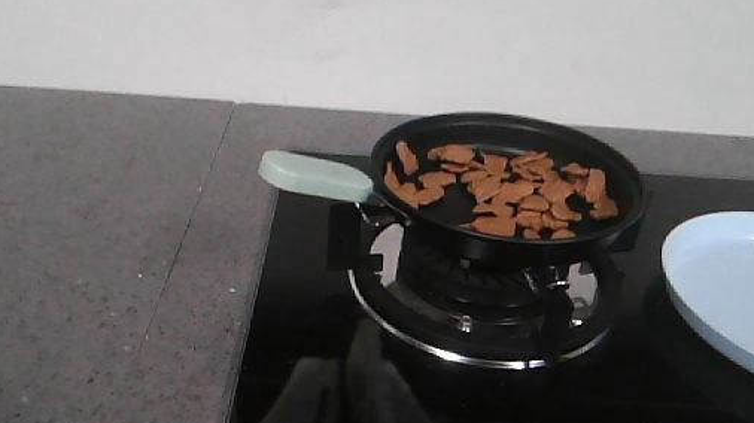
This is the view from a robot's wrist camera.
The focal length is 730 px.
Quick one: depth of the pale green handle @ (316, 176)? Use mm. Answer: Around 371mm
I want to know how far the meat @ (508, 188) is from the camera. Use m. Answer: Around 0.459m
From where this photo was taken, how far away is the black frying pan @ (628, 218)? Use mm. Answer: Around 409mm
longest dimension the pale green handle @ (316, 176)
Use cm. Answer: Around 6.0cm
